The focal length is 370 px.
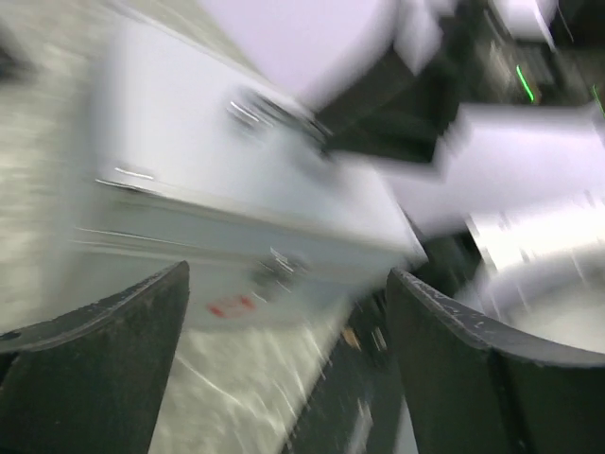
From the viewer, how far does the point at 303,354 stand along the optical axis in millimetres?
383

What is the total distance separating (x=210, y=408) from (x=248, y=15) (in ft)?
2.27

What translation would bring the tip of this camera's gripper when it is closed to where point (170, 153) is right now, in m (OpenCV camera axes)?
(-0.060, -0.056, 0.036)

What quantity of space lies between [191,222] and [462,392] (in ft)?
0.48

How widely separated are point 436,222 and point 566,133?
266 mm

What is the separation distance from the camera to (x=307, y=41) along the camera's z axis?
68.5 centimetres

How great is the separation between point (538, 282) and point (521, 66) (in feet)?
1.94

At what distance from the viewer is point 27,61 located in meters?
0.36

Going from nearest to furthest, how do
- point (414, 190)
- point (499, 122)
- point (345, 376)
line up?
1. point (345, 376)
2. point (499, 122)
3. point (414, 190)

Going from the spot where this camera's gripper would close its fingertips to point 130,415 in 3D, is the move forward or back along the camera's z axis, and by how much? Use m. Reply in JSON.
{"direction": "back", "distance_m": 0.048}

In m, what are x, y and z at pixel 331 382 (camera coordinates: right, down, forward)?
(0.031, 0.159, 0.382)

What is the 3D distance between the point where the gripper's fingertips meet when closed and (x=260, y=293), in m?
0.14

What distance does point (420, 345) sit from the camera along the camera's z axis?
107 millimetres

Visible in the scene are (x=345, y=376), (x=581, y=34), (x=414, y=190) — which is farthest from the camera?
(x=414, y=190)

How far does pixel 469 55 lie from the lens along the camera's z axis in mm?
196

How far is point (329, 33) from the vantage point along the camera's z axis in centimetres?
66.5

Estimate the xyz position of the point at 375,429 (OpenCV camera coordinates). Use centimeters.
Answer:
(7.7, 20.8, 38.0)

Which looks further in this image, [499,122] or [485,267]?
[499,122]

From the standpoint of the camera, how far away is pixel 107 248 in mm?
187

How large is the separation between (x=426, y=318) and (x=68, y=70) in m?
0.45

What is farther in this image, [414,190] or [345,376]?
[414,190]

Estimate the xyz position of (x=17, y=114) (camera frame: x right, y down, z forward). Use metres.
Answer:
(-0.251, -0.101, 0.324)

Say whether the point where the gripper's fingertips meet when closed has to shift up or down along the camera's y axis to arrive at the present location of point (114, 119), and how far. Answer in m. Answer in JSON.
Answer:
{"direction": "up", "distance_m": 0.069}

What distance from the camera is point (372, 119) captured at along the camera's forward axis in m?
0.22

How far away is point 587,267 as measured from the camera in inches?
25.23

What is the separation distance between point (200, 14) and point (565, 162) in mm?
706

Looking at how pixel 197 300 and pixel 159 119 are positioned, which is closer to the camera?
pixel 159 119
